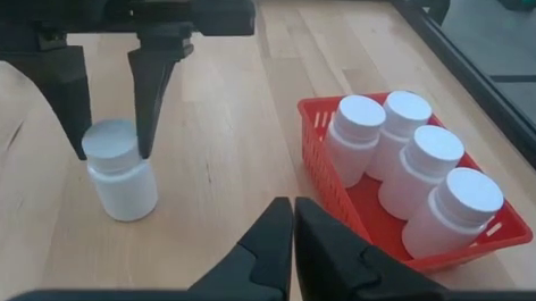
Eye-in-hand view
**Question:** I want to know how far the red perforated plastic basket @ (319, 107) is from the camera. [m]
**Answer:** approx. 0.312 metres

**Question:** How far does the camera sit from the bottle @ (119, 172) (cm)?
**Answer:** approx. 23.6 centimetres

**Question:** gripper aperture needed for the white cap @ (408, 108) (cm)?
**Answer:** approx. 3.3 centimetres

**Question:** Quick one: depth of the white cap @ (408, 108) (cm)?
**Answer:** approx. 28.5 centimetres

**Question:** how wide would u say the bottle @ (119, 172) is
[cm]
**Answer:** approx. 3.6 centimetres

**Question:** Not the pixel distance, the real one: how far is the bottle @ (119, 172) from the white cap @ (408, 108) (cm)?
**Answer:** approx. 21.7 centimetres

